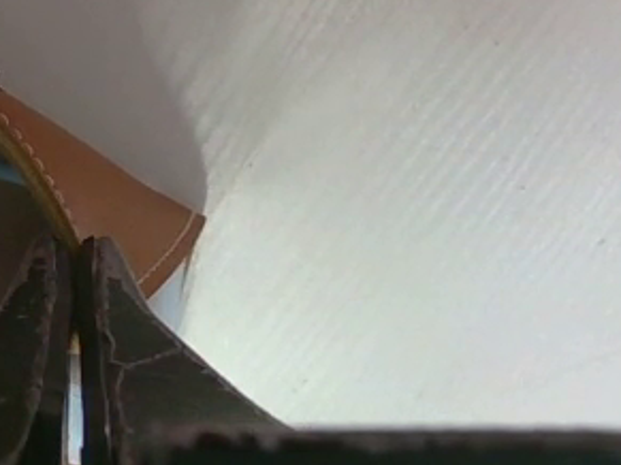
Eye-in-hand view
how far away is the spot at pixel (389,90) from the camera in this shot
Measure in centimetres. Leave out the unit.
21.6

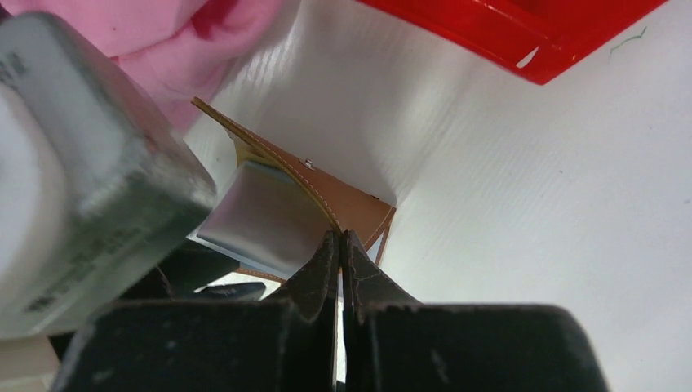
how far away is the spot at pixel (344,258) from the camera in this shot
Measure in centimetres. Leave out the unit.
11.0

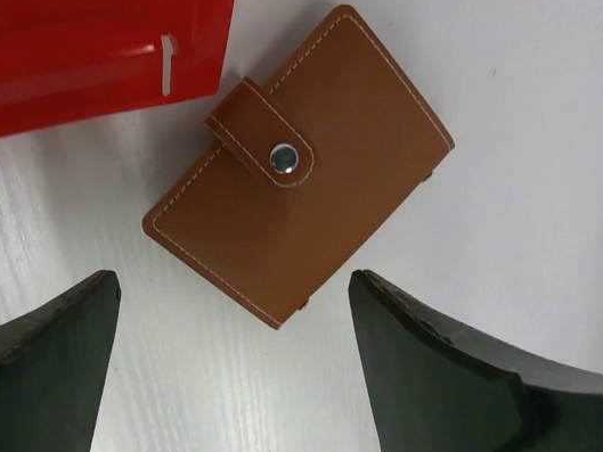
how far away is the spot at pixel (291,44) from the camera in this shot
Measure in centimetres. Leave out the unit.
17.7

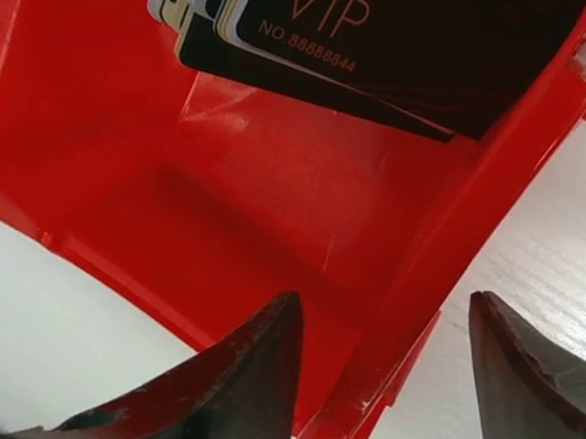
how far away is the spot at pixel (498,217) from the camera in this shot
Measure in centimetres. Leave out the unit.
11.8

